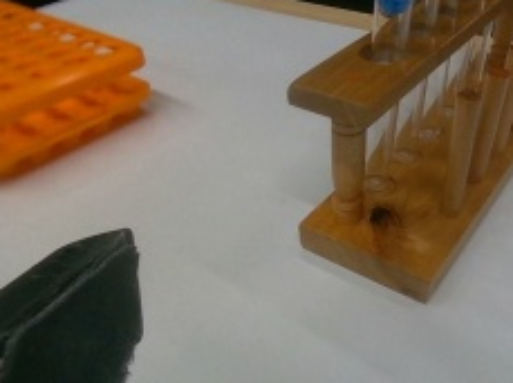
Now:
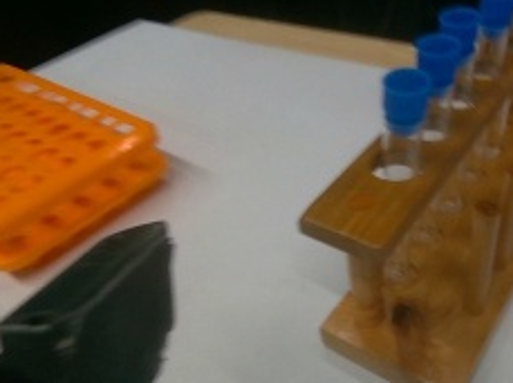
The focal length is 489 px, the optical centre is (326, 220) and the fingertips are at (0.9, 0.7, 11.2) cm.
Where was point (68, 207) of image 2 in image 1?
[45, 118]
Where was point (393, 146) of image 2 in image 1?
[382, 37]
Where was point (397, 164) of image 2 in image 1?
[385, 49]
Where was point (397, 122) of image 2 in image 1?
out of view
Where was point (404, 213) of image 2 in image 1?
[390, 85]
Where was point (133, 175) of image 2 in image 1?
[115, 98]
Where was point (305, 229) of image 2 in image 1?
[295, 99]
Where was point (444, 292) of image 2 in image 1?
[422, 199]
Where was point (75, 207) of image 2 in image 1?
[53, 120]
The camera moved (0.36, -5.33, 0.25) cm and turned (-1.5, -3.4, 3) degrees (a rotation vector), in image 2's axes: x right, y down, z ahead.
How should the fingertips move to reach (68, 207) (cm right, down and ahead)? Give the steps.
In image 1: (45, 118)
Lens distortion: small
Corrected for the turn = (45, 118) rotated by (1.5, 3.4, -3) degrees = (76, 122)
Disparity in y = 122 − 207 = -85 px
Pixels from centre = 122 − 220 = -98 px
Depth = (focal length × move down − pixels from centre × move ahead) / disparity = (489 × (-5.33) − (-98) × 0.25) / (-85) = (-2606.37 − (-24.5)) / (-85) = -2581.87 / (-85) = 30.4 cm
Right of the camera = (x − centre x) × depth / focal length = (68 − 326) × 30.4 / 489 = -16.0 cm
Down from the camera = (y − centre y) × depth / focal length = (207 − 220) × 30.4 / 489 = -0.8 cm
From the fingertips = (right, down, depth) − fingertips = (-16.0, -0.8, 30.4) − (0.9, 0.7, 11.2) = (-16.9, -1.5, 19.2) cm
If I closed now, would that point be between the fingertips? no
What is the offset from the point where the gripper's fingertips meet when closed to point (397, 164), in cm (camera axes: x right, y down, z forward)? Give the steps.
In image 1: (385, 49)
Lens distortion: small
Corrected for the turn = (385, 49) rotated by (1.5, 3.4, -3) degrees = (406, 29)
Disparity in y = 29 − 164 = -135 px
Pixels from centre = 29 − 220 = -191 px
Depth = (focal length × move down − pixels from centre × move ahead) / disparity = (489 × (-5.33) − (-191) × 0.25) / (-135) = (-2606.37 − (-47.75)) / (-135) = -2558.62 / (-135) = 19.0 cm
Right of the camera = (x − centre x) × depth / focal length = (397 − 326) × 19.0 / 489 = 2.8 cm
Down from the camera = (y − centre y) × depth / focal length = (164 − 220) × 19.0 / 489 = -2.2 cm
From the fingertips = (right, down, depth) − fingertips = (2.8, -2.2, 19.0) − (0.9, 0.7, 11.2) = (1.9, -2.9, 7.8) cm
If I closed now, would that point be between the fingertips? no
